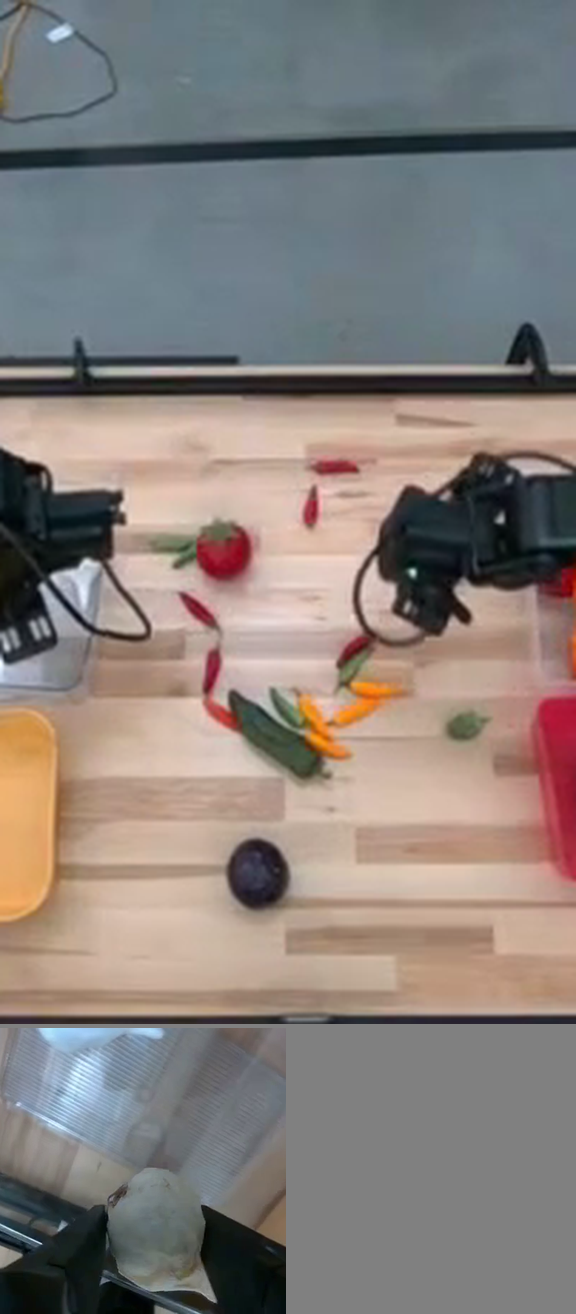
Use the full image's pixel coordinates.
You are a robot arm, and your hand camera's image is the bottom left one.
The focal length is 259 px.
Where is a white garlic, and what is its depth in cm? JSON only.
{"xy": [155, 1230], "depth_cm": 8.7}
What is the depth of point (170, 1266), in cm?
8.9
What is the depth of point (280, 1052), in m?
0.170
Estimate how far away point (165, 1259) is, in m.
0.088
